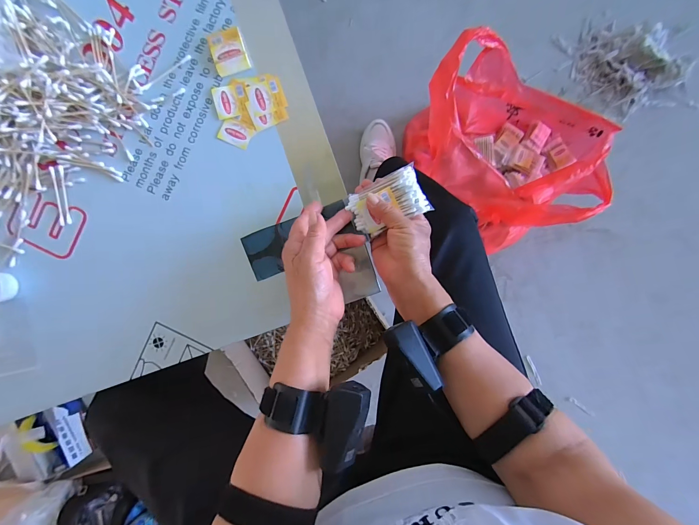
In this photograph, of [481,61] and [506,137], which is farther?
[506,137]

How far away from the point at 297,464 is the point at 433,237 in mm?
275

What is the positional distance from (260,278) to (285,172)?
138 millimetres

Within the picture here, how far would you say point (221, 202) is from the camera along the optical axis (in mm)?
384

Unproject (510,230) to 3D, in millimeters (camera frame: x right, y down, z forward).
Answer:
(391, -78, 733)

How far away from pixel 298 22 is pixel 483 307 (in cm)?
88.7

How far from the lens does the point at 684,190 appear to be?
99.2cm

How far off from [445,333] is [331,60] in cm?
84.0

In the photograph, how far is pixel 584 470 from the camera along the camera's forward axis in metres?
0.235

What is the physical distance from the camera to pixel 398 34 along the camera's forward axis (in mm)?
832

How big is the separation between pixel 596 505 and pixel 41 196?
0.652 m

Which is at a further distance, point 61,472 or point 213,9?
point 61,472

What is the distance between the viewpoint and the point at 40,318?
390 mm

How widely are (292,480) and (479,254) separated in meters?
0.318

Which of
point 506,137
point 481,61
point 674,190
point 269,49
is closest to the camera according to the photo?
point 269,49

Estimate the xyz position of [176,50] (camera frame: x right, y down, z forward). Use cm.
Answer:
(-21.7, -26.6, 37.8)

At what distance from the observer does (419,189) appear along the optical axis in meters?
0.355

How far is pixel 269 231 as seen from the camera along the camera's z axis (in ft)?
1.263

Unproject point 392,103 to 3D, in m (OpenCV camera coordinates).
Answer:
(0.119, -0.443, 0.840)

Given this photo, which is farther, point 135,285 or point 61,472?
point 61,472

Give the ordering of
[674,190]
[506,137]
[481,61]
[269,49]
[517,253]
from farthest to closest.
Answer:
[674,190], [517,253], [506,137], [481,61], [269,49]

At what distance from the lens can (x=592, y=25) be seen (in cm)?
80.7

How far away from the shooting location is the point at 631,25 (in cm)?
78.3
